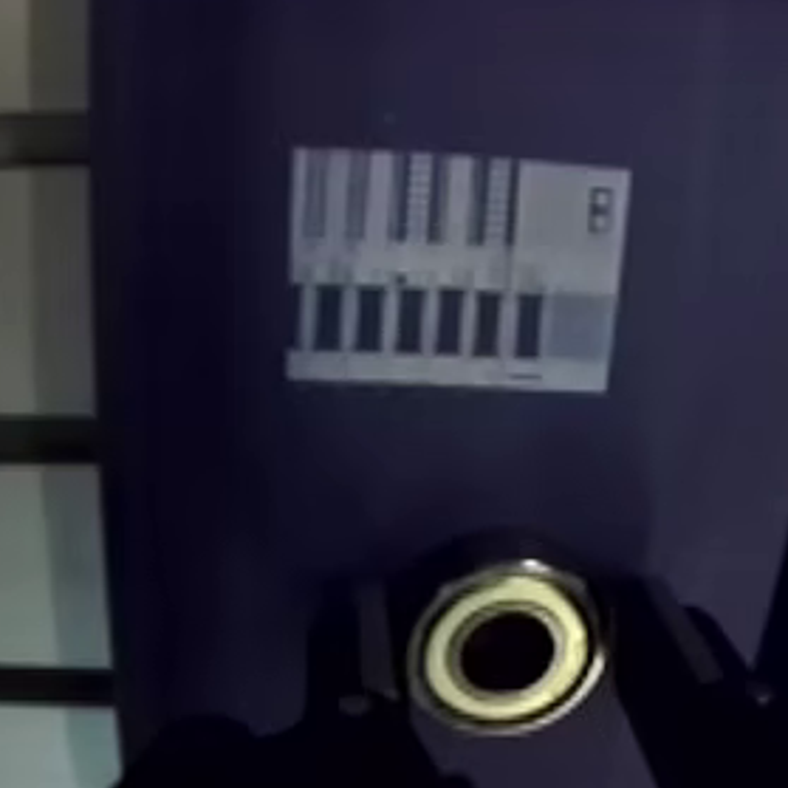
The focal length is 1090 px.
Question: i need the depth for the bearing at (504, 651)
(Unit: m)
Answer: About 0.182 meters

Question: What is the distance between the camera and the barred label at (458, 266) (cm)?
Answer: About 15.8 centimeters

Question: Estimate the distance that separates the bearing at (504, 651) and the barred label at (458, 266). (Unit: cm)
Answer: About 6.6 centimeters

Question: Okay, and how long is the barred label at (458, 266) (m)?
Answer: About 0.050 meters

